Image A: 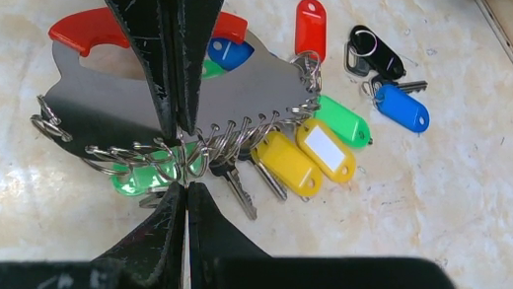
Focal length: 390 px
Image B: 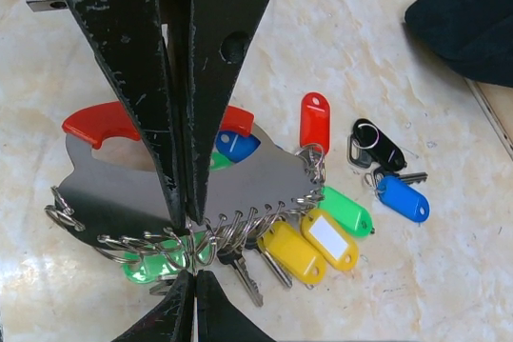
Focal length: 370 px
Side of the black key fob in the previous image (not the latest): right.
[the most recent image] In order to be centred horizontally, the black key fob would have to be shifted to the left.
